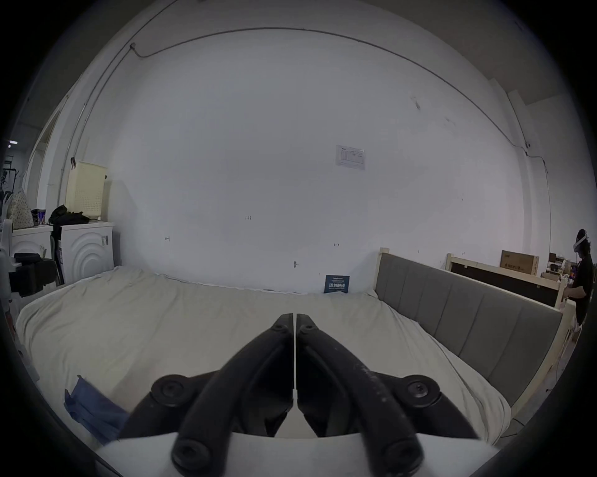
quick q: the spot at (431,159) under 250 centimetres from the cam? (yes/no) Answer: Yes.
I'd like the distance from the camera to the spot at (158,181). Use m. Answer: 1.046 metres or so.
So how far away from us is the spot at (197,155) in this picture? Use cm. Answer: Around 106.0 centimetres.
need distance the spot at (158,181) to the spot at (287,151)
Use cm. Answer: It's about 103.3 centimetres.
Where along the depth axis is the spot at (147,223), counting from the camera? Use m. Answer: 1.068 metres.
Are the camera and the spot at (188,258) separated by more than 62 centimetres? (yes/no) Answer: Yes.
